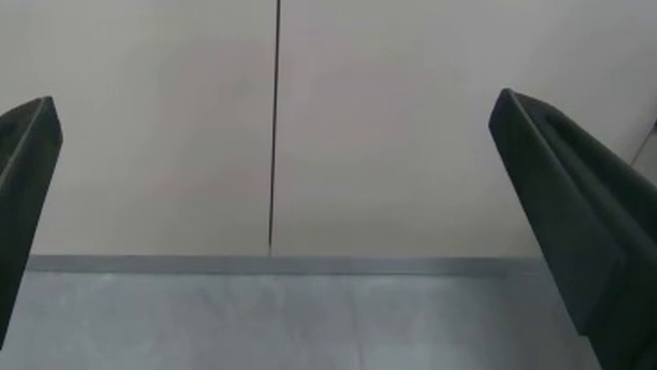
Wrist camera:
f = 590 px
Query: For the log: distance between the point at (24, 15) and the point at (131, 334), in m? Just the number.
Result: 0.526
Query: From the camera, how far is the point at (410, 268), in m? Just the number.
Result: 0.965
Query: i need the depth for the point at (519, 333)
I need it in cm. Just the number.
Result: 91.9
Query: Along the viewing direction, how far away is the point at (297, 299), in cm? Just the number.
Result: 92.8
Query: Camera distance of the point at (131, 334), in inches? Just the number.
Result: 33.8
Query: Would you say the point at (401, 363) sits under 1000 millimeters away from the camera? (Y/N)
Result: Y
